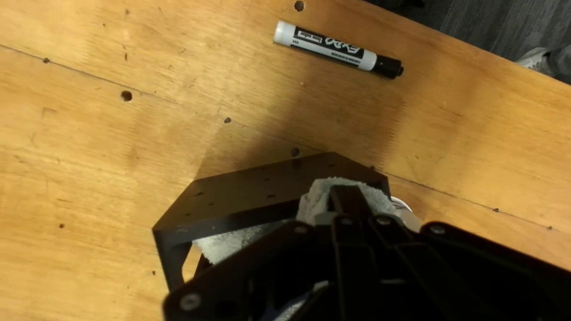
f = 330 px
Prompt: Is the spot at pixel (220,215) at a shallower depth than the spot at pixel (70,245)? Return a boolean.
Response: True

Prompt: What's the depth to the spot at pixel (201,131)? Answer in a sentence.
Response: That's 300mm.

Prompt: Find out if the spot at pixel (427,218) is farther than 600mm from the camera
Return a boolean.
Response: False

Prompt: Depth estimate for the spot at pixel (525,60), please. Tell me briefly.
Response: Roughly 1202mm from the viewpoint.

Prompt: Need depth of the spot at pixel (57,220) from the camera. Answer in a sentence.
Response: The depth is 299mm.

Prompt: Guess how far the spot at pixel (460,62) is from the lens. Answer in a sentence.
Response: The camera is 315mm from the spot at pixel (460,62).

